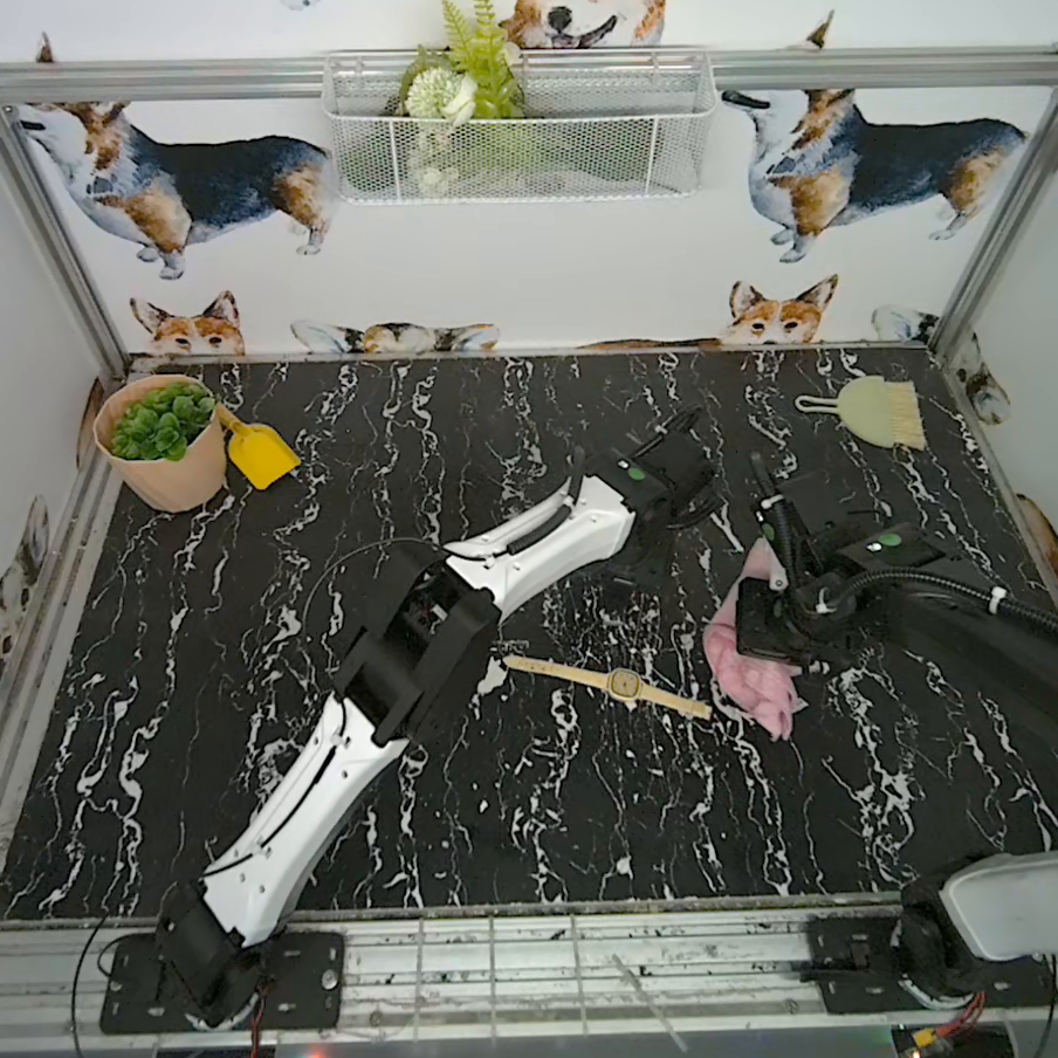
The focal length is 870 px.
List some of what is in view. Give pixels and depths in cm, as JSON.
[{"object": "terracotta pot green plant", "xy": [166, 434], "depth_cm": 96.7}, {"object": "yellow toy shovel", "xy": [258, 450], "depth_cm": 112.0}]
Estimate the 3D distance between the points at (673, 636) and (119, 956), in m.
0.606
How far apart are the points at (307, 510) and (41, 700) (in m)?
0.348
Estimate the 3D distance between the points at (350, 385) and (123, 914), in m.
0.668
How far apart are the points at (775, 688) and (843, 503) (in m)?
0.353
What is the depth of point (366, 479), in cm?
110.8
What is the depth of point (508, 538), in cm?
66.1
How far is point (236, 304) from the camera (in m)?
1.212
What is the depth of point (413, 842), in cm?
83.0
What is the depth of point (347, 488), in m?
1.105
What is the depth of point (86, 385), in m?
1.228
